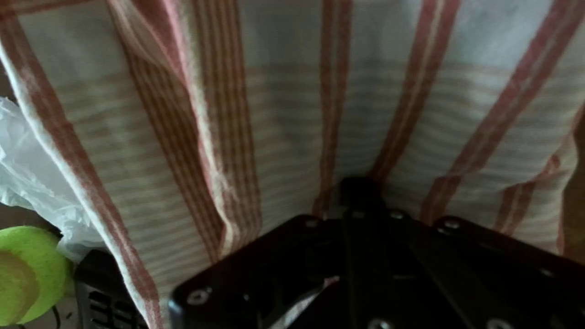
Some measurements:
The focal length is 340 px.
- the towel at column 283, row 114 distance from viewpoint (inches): 4.8
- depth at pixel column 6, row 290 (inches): 8.1
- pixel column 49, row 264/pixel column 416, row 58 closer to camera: pixel column 416, row 58
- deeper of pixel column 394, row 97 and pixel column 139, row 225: pixel column 139, row 225
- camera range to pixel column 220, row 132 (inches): 4.6
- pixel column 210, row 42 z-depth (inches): 4.0
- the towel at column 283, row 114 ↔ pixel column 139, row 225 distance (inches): 3.2
